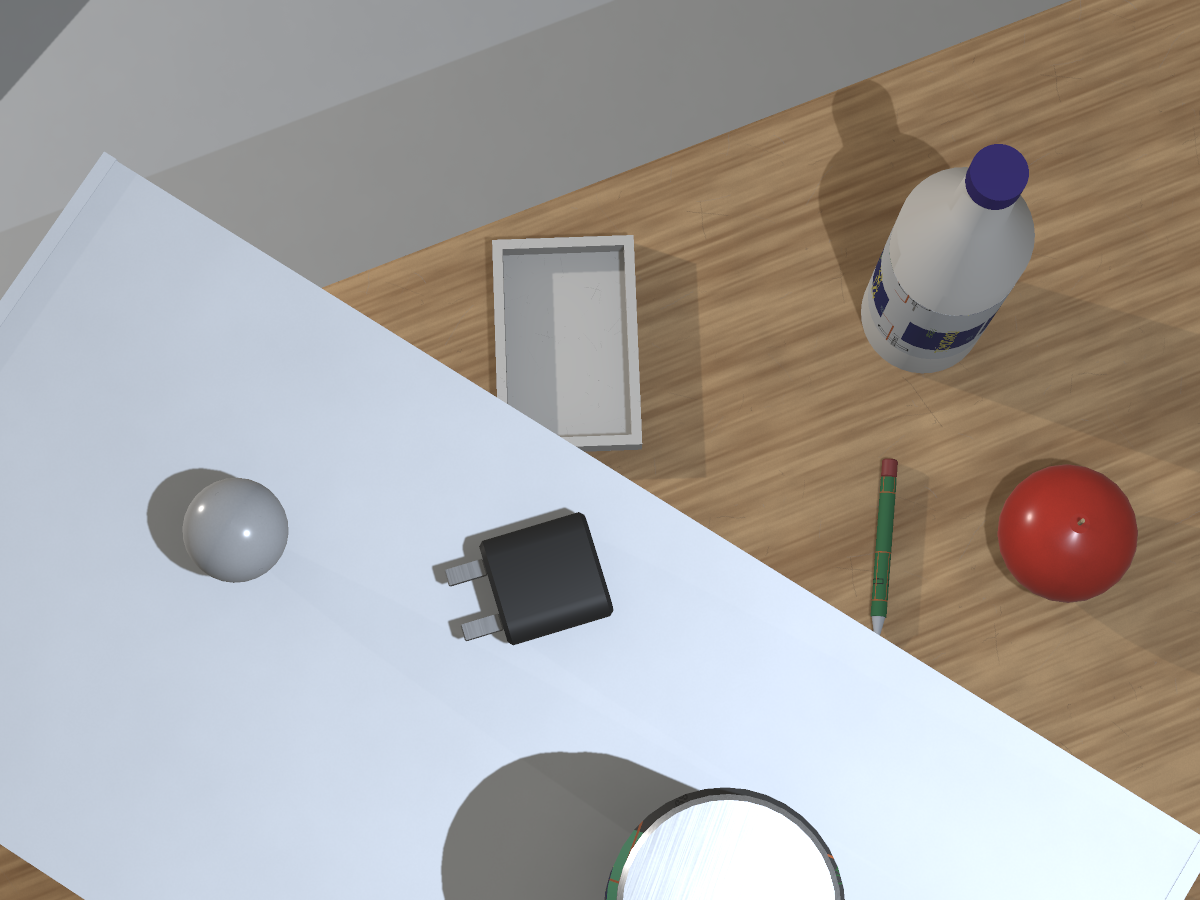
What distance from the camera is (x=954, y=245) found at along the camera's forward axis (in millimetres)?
1365

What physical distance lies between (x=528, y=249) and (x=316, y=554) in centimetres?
61.7

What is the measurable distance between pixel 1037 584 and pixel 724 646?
56.4 centimetres

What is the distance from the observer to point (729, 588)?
987 millimetres

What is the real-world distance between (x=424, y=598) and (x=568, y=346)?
609mm

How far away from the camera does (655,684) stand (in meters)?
0.980

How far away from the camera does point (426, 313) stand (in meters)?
1.587

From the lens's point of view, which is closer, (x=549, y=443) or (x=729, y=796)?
(x=729, y=796)

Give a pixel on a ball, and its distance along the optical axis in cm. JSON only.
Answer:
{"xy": [235, 530], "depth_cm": 95.0}

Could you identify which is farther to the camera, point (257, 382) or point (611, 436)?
point (611, 436)

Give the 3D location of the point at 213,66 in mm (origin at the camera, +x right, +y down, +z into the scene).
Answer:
(-387, -384, 2553)

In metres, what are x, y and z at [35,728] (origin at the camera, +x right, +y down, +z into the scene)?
(-0.216, 0.106, 0.975)

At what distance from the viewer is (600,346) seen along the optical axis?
158.1cm

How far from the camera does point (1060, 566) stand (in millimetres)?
1491

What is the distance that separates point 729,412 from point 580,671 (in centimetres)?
61.2

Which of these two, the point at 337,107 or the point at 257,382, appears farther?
the point at 337,107

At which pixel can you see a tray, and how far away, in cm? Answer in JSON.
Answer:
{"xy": [570, 337], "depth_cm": 158.2}

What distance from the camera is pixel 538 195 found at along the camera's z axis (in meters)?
2.530

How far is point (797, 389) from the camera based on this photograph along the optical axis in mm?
1580
